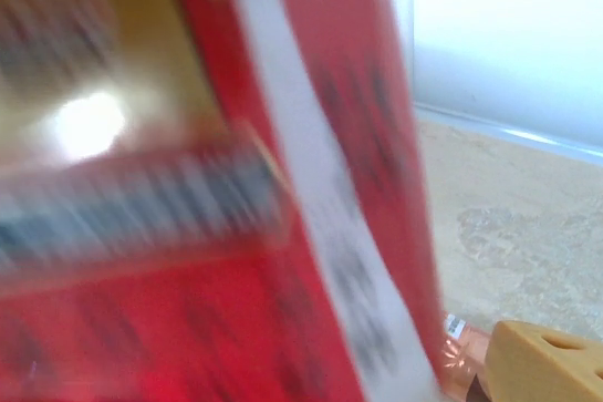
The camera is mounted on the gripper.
Am I to the right of the bottle at pixel (465, 385), meaning I should slide left? Return a boolean.
=> false
How far must the jaws travel forward to reach the level of the bottle at pixel (465, 385) (cm)?
=> 14.7 cm
